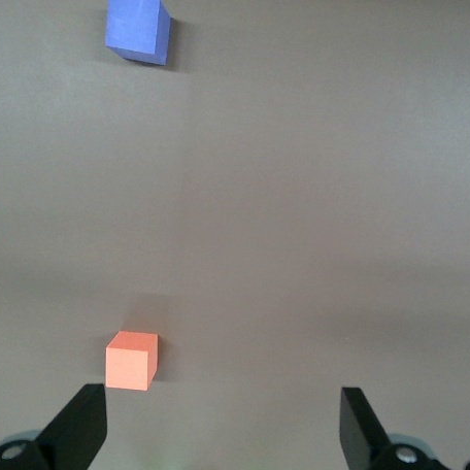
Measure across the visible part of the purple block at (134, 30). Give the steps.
Actual size ~ 7.8 cm
Opposite edges: (105, 28), (170, 33)
Apparent size = sqrt((170 - 105)**2 + (33 - 28)**2) = 65 px
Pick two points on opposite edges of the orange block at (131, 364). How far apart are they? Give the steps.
Actual size ~ 8.5 cm
Opposite edges: (131, 331), (131, 389)
Apparent size = 389 - 331 = 58 px
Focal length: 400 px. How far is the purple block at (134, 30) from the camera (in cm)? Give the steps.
Depth = focal length * actual size / apparent size = 400 * 7.8 / 65 = 48.0 cm
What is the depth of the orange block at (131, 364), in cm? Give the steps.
Depth = focal length * actual size / apparent size = 400 * 8.5 / 58 = 58.6 cm
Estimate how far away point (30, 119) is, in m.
0.544
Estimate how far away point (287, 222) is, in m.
0.576
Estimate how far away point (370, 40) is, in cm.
52.1
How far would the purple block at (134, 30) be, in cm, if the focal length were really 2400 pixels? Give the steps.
Depth = focal length * actual size / apparent size = 2400 * 7.8 / 65 = 288.0 cm
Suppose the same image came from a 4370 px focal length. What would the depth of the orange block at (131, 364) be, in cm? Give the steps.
Depth = focal length * actual size / apparent size = 4370 * 8.5 / 58 = 640.4 cm
